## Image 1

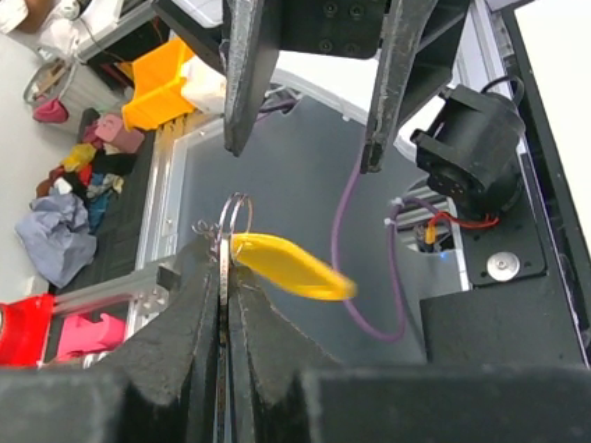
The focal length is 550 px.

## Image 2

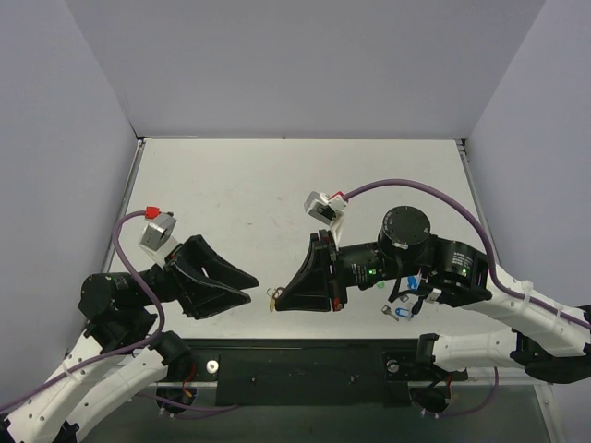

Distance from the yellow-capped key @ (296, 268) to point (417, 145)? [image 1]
369 mm

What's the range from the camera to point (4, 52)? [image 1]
2532 mm

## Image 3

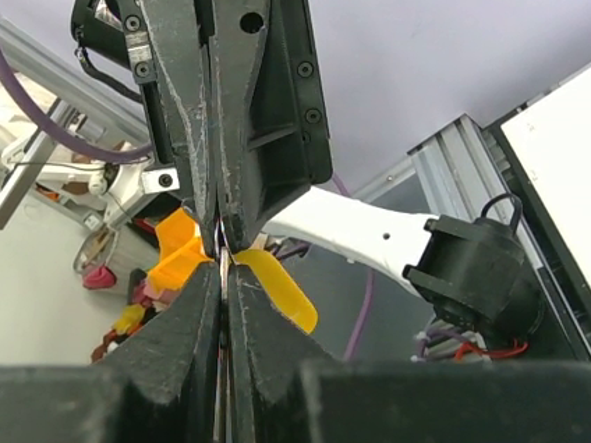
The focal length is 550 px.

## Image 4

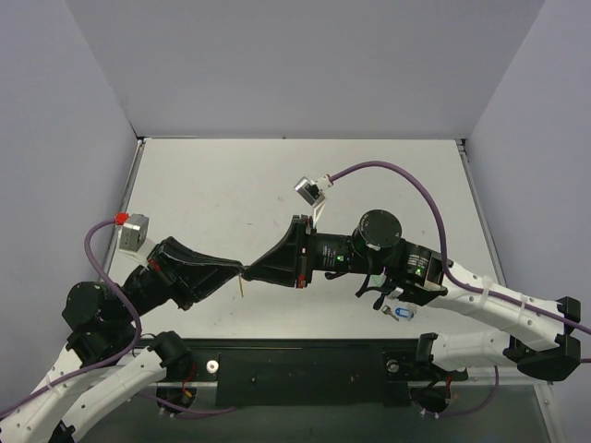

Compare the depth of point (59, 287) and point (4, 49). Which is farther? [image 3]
Point (59, 287)

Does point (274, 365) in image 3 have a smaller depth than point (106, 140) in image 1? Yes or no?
Yes

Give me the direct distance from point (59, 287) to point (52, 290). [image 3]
44 mm

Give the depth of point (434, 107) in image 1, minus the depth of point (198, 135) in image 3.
341 mm

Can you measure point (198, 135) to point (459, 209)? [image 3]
562 mm

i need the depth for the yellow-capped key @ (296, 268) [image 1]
148 mm

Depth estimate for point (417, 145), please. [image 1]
493 mm

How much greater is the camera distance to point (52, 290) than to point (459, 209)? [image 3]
1890 mm

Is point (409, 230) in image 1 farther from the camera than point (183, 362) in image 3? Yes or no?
Yes

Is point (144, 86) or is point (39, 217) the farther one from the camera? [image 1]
Point (39, 217)

